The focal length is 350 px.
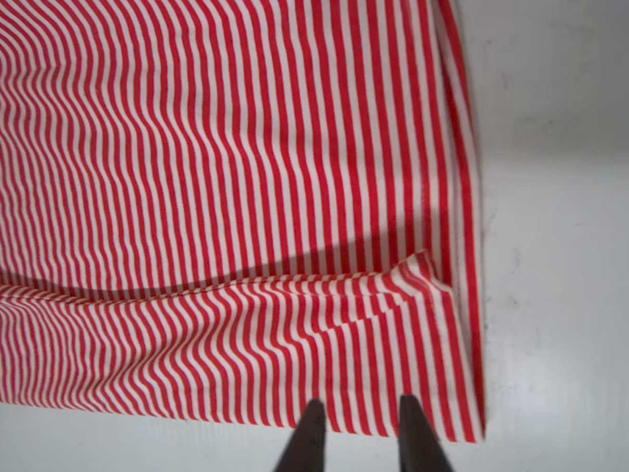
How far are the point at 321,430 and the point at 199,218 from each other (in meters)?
0.17

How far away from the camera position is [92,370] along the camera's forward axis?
0.28 metres

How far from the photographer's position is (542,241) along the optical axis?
0.511 feet

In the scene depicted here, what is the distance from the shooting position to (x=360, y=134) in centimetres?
18.0

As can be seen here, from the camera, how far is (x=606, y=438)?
15.9 centimetres

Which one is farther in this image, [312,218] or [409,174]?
[312,218]

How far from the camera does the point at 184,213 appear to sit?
0.753 ft

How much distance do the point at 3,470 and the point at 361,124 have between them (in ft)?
1.37

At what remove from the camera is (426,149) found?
168 millimetres

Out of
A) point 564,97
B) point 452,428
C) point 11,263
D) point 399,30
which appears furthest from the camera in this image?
point 11,263

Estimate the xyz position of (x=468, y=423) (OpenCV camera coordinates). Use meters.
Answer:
(0.085, 0.095, 0.183)

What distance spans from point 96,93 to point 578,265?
11.66 inches

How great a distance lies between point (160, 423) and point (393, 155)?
0.792 ft

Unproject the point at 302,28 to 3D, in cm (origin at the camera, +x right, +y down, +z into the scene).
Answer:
(-0.5, -10.3, 18.2)

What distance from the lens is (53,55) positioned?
0.811 ft

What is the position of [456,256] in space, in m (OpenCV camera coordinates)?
(0.074, 0.010, 0.171)

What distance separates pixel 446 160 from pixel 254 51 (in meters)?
0.12

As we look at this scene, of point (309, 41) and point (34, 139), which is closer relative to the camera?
point (309, 41)

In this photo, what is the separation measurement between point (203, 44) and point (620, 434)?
0.29 m

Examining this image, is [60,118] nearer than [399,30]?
No

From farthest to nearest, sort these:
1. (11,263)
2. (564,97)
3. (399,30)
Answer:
(11,263) → (399,30) → (564,97)

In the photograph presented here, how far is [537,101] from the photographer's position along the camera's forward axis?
5.78 inches

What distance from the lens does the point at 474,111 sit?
15.8cm
